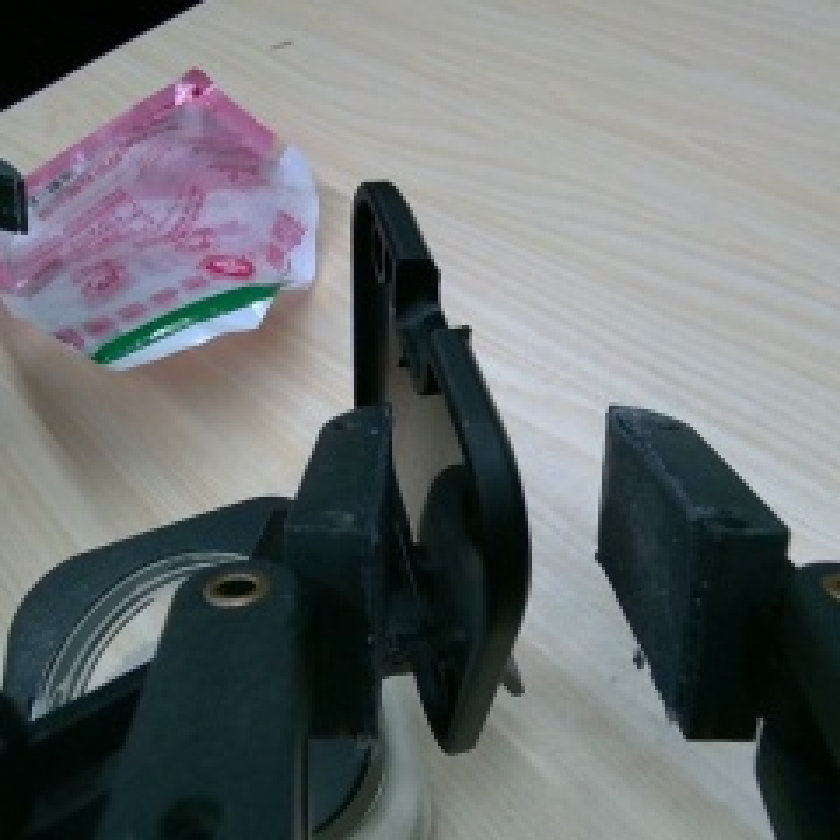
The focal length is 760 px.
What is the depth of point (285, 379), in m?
0.307
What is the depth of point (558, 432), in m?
0.272
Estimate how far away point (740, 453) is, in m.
0.255
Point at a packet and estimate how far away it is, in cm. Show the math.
Location: (152, 260)
Edge pixels: (32, 323), (295, 150)
Apparent size = sqrt((295 - 32)^2 + (323 - 150)^2) = 315 px
Actual size ≈ 14.5 cm
Distance = focal length * actual size / apparent size = 760 * 14.5 / 315 = 35.0 cm
